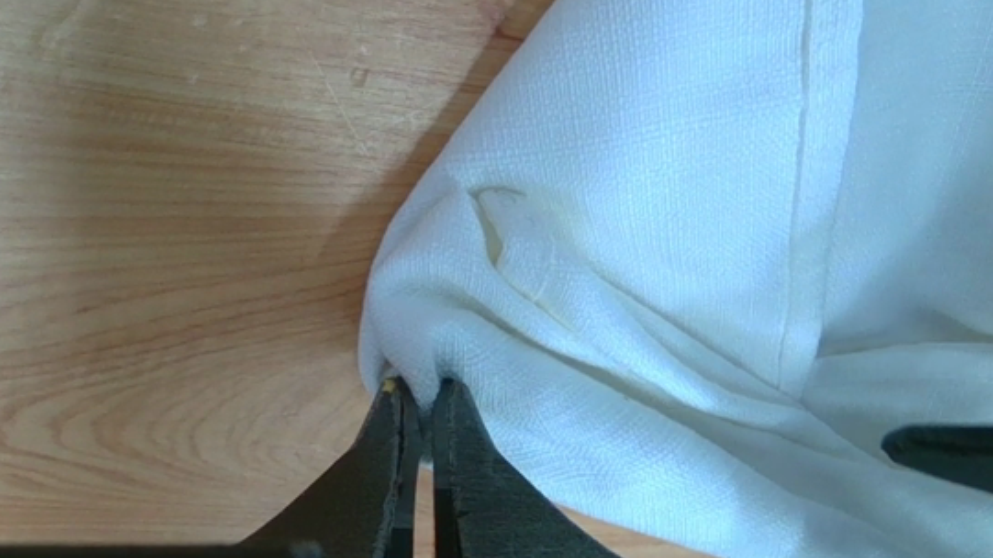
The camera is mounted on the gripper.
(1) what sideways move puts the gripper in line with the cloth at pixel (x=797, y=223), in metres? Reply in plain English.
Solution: The lateral shift required before the jaws line up with the cloth at pixel (x=797, y=223) is 0.081 metres right.
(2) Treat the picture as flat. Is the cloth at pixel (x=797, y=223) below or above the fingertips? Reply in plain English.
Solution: In the picture, the cloth at pixel (x=797, y=223) is above the fingertips.
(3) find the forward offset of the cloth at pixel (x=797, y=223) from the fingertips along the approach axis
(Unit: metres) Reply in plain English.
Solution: The cloth at pixel (x=797, y=223) lies ahead of the gripper tips, along the gripper axis, by 0.044 metres.
